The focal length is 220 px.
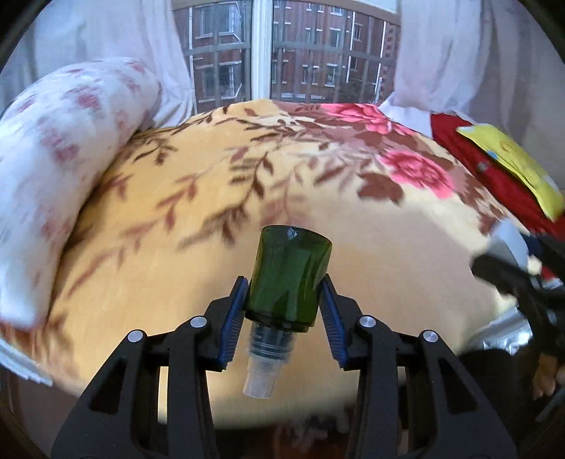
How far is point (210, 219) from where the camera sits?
0.27 meters

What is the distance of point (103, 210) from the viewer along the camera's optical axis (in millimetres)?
268

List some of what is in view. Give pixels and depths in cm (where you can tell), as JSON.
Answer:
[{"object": "yellow packet", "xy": [512, 162]}, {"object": "red cloth", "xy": [494, 176]}, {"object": "floral pillow", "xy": [53, 176]}, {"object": "bottle", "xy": [288, 279], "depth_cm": 9.5}, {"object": "blanket", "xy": [198, 197], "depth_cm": 29.4}]

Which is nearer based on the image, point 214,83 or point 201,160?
point 201,160

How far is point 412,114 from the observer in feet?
1.80

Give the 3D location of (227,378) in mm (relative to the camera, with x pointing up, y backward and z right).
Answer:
(-114, -134, -43)

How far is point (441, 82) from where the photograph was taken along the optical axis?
466 mm

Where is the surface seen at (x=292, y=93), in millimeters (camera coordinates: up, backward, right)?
(491, -669, 30)

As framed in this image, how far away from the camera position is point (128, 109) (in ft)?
1.04

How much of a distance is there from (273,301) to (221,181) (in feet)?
0.88

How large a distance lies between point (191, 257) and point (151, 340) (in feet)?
0.50

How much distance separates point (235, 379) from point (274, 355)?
0.08 metres

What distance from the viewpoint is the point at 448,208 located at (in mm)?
322

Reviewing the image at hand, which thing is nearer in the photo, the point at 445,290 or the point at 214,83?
the point at 445,290

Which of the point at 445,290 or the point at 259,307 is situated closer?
the point at 259,307

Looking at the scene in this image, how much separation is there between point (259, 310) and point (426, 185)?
1.406 feet

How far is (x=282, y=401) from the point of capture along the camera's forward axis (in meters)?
0.13

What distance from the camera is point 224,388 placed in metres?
0.13
